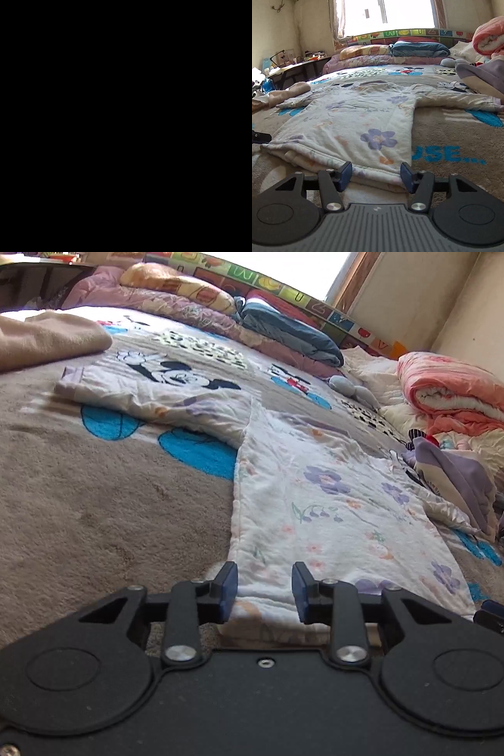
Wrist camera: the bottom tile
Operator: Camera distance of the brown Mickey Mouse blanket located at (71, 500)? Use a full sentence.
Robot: The camera sees the brown Mickey Mouse blanket located at (71, 500) at a depth of 169 mm.
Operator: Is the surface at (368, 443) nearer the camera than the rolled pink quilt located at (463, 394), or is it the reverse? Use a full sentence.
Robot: Between the rolled pink quilt located at (463, 394) and the surface at (368, 443), the nearer to the camera turns out to be the surface at (368, 443).
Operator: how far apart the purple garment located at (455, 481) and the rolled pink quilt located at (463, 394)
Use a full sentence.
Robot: The estimated distance from the rolled pink quilt located at (463, 394) to the purple garment located at (455, 481) is 576 mm.
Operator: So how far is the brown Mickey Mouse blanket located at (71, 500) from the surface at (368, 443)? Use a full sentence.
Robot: A string stretched from the brown Mickey Mouse blanket located at (71, 500) to the surface at (368, 443) would measure 587 mm.
